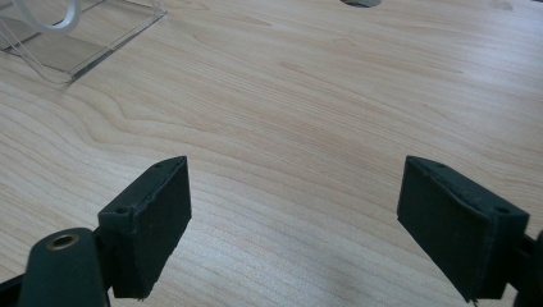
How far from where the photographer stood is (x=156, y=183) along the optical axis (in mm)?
77

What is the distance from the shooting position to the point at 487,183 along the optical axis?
0.165 metres

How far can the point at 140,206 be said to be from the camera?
66 millimetres

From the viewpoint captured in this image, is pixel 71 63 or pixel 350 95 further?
pixel 71 63

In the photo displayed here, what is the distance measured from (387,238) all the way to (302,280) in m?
0.050

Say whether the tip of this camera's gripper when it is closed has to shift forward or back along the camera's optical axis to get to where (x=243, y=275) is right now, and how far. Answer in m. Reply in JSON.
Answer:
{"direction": "forward", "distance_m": 0.020}

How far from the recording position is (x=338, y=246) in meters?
0.141

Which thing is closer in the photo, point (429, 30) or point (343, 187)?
point (343, 187)

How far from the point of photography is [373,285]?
0.427 feet

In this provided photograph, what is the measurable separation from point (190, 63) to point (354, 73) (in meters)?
0.135

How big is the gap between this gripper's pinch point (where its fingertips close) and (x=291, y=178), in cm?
5.4

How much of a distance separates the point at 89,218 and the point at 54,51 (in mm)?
177

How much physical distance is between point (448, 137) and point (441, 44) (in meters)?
0.118

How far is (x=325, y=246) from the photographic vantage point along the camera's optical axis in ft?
0.464

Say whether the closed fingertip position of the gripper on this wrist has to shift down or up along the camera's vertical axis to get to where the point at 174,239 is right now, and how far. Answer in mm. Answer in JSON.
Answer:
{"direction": "down", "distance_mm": 20}

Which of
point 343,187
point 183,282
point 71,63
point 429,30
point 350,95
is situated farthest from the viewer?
point 429,30

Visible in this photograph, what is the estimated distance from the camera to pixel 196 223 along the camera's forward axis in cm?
14.8

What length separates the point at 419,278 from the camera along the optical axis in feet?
0.436

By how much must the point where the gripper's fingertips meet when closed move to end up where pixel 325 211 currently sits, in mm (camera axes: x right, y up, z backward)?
(21, -26, -40)

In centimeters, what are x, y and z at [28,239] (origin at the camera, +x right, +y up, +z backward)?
(-12.4, -4.4, -14.1)

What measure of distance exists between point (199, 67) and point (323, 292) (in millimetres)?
188

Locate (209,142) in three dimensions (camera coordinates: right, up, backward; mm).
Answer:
(-40, 7, -181)

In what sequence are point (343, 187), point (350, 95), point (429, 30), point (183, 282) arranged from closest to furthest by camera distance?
point (183, 282) < point (343, 187) < point (350, 95) < point (429, 30)

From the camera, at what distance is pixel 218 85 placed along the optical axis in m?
0.215

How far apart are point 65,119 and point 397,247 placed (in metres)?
0.225

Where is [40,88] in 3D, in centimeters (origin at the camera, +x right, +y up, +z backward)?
(-17.6, 4.9, -21.0)

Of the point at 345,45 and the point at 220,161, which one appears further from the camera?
the point at 345,45
